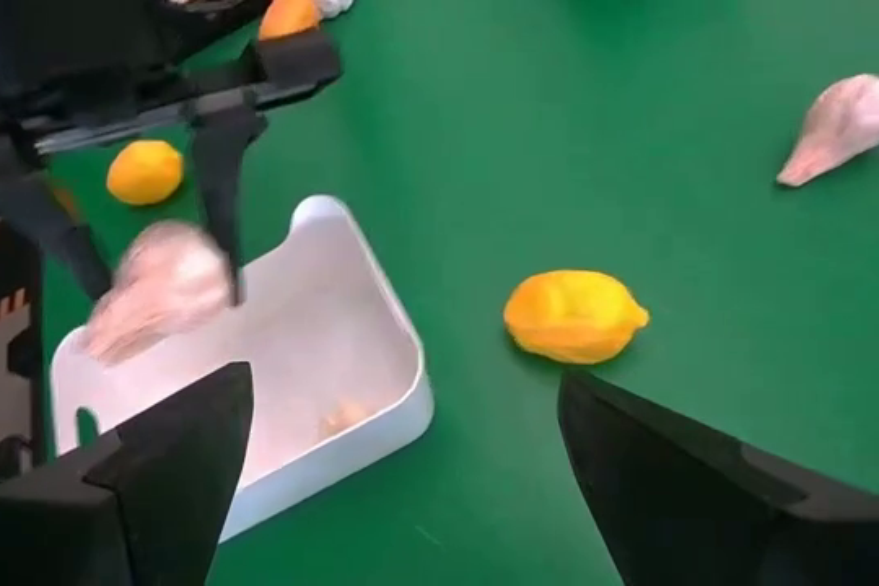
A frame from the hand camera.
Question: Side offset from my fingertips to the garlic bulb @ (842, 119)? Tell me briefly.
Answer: 24.5 cm to the right, roughly.

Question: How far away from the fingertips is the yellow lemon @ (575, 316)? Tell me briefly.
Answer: Estimated at 18.3 cm.

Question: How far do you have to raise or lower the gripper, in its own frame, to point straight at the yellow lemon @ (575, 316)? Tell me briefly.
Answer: Go 4.7 cm down.

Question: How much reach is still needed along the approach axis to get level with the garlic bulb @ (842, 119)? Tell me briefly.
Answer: Approx. 20.0 cm.

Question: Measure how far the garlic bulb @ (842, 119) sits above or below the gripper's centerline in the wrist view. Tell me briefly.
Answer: 4.5 cm up in the wrist view.

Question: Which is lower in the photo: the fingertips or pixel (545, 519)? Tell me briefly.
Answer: Pixel (545, 519) is lower in the photo.

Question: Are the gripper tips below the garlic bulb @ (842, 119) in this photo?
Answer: Yes.

